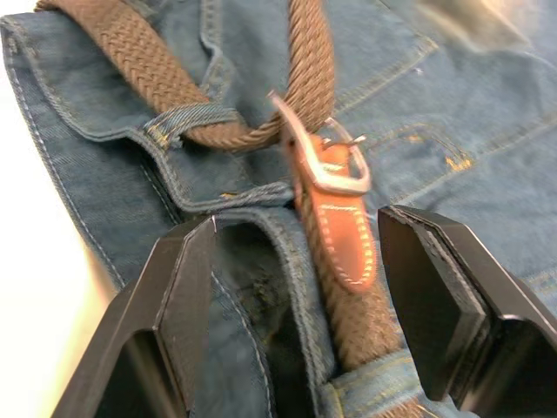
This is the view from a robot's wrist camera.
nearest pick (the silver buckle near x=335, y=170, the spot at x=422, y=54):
The silver buckle near x=335, y=170
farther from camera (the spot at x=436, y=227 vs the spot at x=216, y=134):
The spot at x=216, y=134
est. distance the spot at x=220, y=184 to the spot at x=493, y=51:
0.258 meters
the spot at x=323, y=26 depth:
0.144 meters
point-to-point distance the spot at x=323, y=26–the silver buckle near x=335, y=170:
0.065 meters
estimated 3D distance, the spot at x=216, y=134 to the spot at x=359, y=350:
0.100 meters
